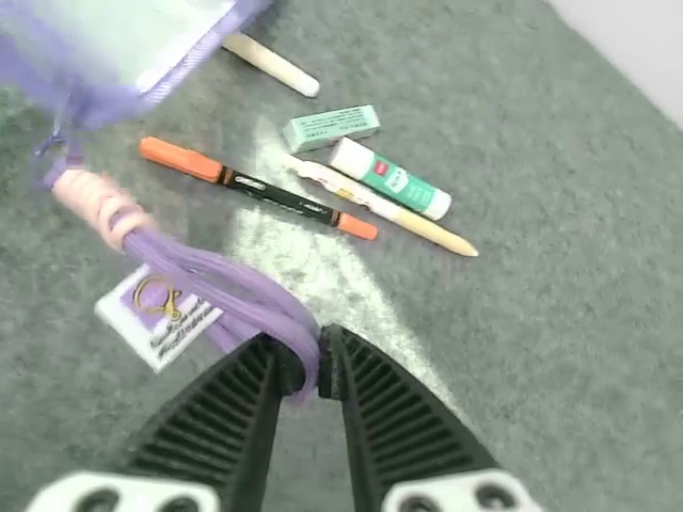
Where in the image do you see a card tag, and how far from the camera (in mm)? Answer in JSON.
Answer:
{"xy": [160, 315], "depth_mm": 240}

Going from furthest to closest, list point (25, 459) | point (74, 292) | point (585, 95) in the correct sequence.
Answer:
point (585, 95), point (74, 292), point (25, 459)

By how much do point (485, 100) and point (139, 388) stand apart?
1.033ft

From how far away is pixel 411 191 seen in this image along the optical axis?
30.5cm

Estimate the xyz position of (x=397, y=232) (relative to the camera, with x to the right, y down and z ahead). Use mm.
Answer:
(29, -16, 313)

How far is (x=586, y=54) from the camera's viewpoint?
1.500ft

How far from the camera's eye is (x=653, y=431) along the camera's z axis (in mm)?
371

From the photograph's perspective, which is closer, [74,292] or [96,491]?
[96,491]

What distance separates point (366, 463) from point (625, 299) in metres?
0.380

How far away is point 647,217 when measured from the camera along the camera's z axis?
435 millimetres

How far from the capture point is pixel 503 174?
36.9cm

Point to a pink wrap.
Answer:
(101, 203)

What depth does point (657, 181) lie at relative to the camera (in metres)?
0.457

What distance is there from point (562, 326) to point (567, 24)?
293 mm

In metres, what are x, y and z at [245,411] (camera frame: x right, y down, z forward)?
(-0.021, 0.031, 0.097)

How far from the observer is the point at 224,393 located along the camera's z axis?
0.324ft

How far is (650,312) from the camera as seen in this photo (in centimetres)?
40.4

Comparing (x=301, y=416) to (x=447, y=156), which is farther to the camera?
(x=447, y=156)

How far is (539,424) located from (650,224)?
229mm
